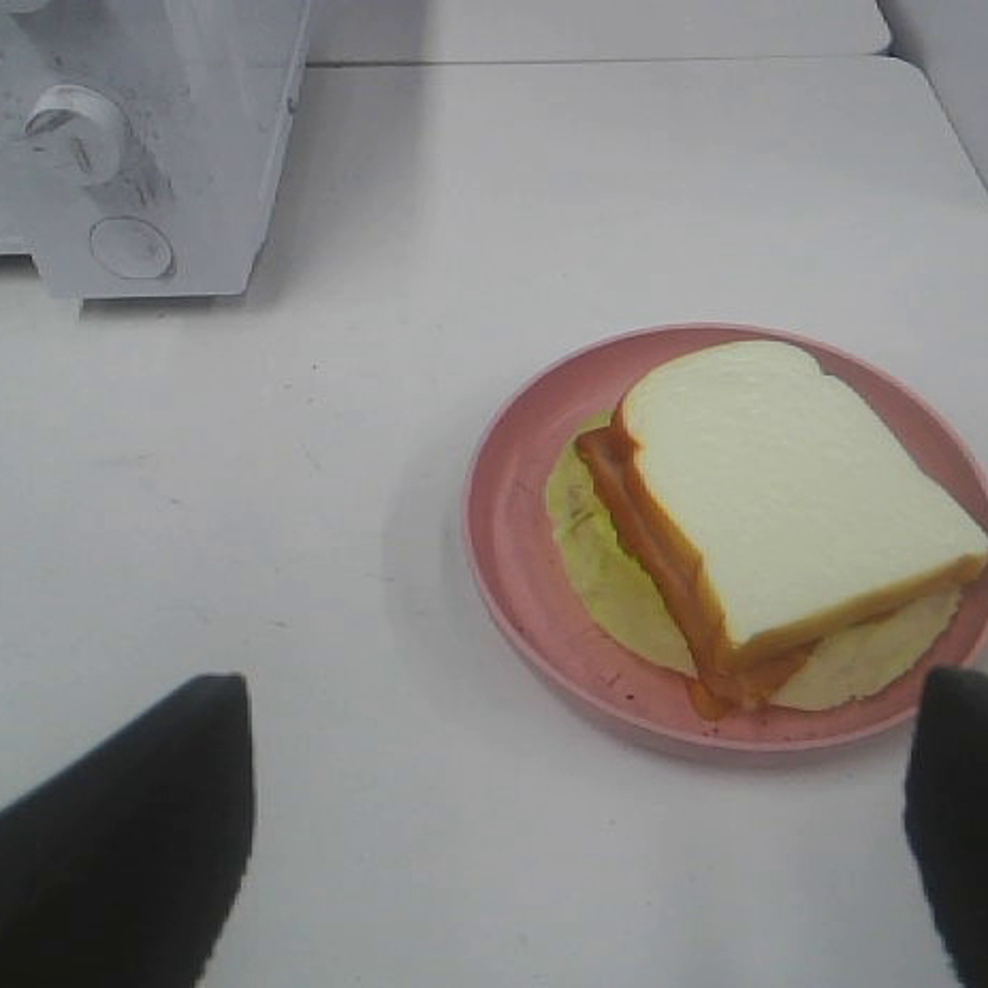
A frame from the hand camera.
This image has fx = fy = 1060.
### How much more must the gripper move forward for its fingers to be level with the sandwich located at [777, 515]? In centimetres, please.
The sandwich located at [777, 515] is 25.2 cm ahead.

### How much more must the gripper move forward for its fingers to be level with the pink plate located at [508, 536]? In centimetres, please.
The pink plate located at [508, 536] is 28.8 cm ahead.

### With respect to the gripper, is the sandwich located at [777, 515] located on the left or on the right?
My answer: right.

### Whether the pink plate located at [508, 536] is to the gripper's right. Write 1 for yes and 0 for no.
0

